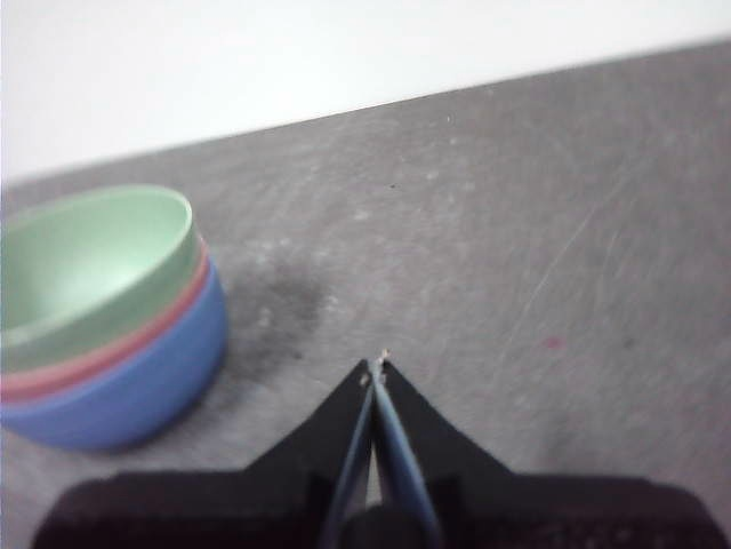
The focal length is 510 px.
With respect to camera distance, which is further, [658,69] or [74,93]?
[74,93]

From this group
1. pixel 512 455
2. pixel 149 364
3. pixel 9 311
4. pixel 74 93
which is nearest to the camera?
pixel 512 455

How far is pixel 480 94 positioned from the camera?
0.684 meters

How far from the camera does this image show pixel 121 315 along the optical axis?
0.808 ft

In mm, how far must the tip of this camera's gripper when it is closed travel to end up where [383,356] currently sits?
188

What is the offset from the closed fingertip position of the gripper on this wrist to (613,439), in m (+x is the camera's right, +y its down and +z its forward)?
(0.108, 0.050, 0.101)

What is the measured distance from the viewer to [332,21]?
2.343 ft

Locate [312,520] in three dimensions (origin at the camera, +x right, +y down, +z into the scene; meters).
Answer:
(-0.008, 0.030, 0.062)

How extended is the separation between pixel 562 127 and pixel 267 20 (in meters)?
0.447

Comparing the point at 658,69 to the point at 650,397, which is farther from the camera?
the point at 658,69

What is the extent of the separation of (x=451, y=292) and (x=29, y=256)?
0.924 ft

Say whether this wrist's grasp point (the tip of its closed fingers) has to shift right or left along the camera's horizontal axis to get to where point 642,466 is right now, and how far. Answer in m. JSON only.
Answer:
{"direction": "right", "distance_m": 0.115}

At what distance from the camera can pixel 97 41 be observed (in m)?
0.783

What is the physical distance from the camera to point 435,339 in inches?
12.59

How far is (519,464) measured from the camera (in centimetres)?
23.7

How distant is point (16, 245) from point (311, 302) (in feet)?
0.640

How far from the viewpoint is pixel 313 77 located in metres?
0.762

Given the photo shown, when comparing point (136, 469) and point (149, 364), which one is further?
point (136, 469)

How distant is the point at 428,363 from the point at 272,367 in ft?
0.344

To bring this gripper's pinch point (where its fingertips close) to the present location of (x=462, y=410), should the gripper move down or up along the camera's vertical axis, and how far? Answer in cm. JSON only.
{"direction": "down", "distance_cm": 4.6}

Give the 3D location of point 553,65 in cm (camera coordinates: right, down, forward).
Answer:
(24.2, -28.1, 70.2)

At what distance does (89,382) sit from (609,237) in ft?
1.069

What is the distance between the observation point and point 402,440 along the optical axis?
90mm

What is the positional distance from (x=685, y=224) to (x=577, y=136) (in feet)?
0.602

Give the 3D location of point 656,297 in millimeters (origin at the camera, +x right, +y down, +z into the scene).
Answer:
(162, 14, 298)

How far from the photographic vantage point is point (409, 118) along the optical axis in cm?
67.6

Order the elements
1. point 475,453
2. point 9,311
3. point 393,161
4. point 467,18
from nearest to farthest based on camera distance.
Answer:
1. point 475,453
2. point 9,311
3. point 393,161
4. point 467,18
